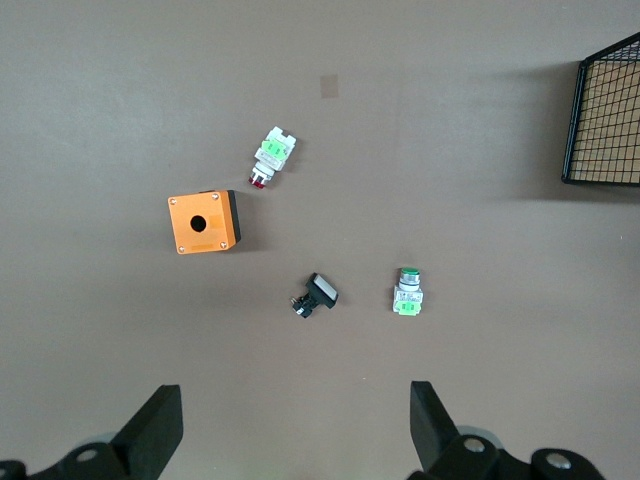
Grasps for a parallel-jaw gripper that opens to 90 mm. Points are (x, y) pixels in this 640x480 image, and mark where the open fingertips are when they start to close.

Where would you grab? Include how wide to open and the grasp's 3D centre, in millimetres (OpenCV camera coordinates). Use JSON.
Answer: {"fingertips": [[298, 282], [342, 303]], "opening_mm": 72, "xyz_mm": [-4, 71, 570]}

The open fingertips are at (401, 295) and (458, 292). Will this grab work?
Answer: No

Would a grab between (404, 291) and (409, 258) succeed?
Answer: No

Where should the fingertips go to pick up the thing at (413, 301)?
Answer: [[386, 288], [427, 290]]

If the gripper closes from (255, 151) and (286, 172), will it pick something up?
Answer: Yes

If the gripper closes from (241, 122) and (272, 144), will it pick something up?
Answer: No

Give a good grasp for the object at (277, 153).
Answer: [[254, 148], [290, 170]]

